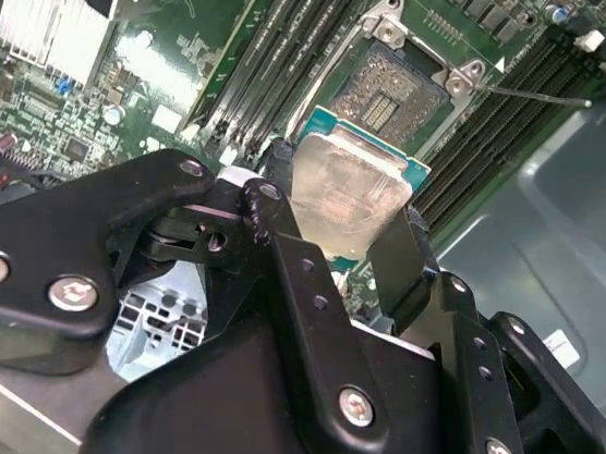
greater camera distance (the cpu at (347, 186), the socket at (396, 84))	The socket
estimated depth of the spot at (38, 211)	71 mm
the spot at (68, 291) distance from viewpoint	61 mm
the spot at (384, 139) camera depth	240 mm
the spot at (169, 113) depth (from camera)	237 mm
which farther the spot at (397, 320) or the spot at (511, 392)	The spot at (397, 320)
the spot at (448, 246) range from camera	279 mm
